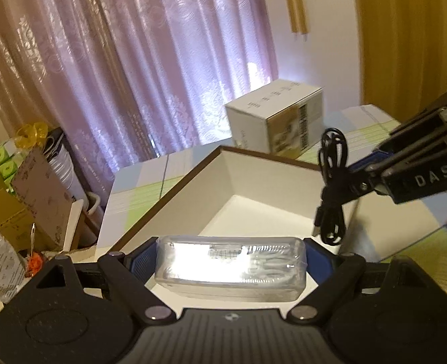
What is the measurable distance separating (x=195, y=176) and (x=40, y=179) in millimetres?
1013

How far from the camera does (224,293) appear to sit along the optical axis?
115 millimetres

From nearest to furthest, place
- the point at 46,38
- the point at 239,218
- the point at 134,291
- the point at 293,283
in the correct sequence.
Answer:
1. the point at 134,291
2. the point at 293,283
3. the point at 239,218
4. the point at 46,38

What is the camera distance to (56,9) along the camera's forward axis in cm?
86.9

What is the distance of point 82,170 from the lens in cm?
149.4

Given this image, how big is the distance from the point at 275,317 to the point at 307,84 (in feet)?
1.82

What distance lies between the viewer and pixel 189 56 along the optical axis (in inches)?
48.72

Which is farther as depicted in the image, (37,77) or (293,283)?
(37,77)

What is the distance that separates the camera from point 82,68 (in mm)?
1117

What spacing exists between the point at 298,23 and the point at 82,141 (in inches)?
54.16

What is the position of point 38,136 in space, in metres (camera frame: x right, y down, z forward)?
(-1.067, -0.257, 1.119)

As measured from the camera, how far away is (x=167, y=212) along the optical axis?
0.36 meters

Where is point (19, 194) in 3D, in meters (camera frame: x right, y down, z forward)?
(-0.836, 0.052, 0.764)

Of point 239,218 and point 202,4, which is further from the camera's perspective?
point 202,4

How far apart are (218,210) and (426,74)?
87.5 centimetres

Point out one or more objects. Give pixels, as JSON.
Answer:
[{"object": "clear packet", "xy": [231, 263]}]

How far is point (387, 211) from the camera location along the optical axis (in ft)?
1.22

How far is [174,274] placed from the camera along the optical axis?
4.54 inches
